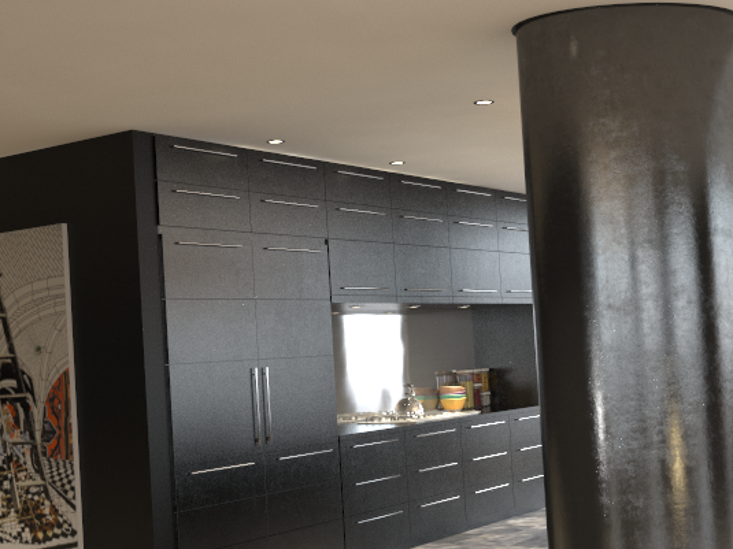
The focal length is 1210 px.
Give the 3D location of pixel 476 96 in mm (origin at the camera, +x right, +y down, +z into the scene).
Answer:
(534, -863, 5890)

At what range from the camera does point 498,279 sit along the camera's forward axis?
9.18 m

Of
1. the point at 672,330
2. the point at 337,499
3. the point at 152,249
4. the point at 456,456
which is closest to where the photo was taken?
the point at 672,330

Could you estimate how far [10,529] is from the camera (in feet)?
21.9

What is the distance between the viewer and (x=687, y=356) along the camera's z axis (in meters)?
4.35

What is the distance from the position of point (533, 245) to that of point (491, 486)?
459 centimetres

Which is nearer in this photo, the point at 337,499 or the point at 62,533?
the point at 62,533

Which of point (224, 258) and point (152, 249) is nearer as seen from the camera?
point (152, 249)

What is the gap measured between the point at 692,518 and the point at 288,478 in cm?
313

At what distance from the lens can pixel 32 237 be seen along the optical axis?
6615mm

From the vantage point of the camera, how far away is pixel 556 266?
175 inches

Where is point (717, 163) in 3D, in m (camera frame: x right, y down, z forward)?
(1.30, -0.41, 4.46)

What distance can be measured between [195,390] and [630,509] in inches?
111

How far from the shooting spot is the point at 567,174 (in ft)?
14.6

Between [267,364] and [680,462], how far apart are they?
3.10m

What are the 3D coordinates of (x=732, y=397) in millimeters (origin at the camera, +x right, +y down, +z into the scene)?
(1349, 455, 4400)

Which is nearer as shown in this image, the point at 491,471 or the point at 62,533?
the point at 62,533

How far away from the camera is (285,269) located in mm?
7113

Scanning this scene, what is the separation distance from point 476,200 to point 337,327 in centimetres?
143

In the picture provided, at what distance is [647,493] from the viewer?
14.1 feet

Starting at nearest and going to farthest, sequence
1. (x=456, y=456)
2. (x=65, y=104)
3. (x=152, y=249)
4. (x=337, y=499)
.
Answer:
1. (x=65, y=104)
2. (x=152, y=249)
3. (x=337, y=499)
4. (x=456, y=456)

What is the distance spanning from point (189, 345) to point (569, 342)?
8.54ft

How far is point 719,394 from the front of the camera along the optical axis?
172 inches
